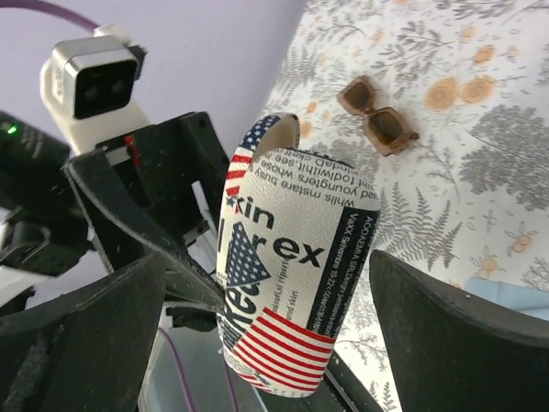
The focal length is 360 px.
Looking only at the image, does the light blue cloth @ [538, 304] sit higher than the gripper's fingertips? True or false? False.
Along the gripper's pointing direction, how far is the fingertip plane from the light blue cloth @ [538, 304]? 5 cm.
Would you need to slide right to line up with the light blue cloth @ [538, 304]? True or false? True.
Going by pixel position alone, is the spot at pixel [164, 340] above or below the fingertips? Below.
